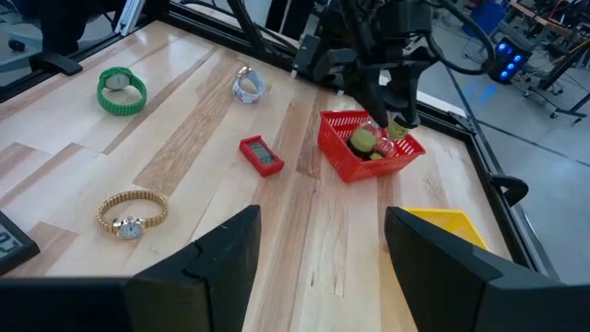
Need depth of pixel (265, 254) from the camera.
roughly 331 mm
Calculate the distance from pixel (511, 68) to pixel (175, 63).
roughly 5124 mm
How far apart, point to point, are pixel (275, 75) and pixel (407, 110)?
roughly 308 mm
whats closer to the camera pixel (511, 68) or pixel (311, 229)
pixel (311, 229)
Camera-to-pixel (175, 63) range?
roughly 531 mm
